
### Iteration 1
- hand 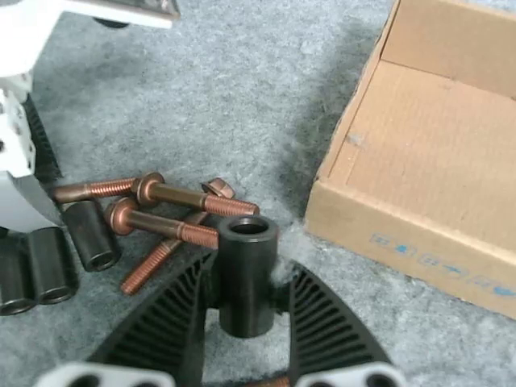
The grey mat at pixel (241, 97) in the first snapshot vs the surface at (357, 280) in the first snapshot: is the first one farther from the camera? yes
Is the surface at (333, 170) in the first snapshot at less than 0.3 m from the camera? yes

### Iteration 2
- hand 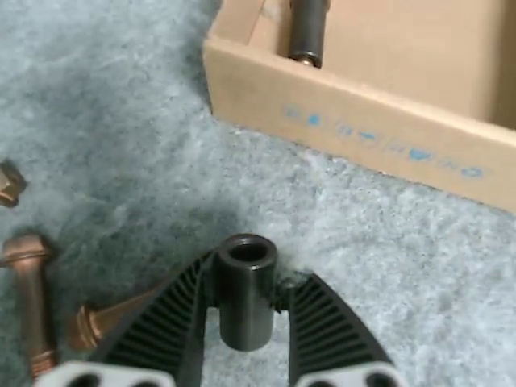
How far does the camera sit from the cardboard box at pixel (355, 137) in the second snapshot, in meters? 0.151 m
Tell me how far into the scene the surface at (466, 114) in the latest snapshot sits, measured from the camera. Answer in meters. 0.186 m
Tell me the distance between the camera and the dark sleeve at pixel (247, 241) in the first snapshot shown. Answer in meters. 0.109 m
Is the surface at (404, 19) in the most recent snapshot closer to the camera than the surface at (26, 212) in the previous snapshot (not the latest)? no
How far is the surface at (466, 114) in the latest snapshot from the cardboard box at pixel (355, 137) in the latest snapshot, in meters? 0.076 m
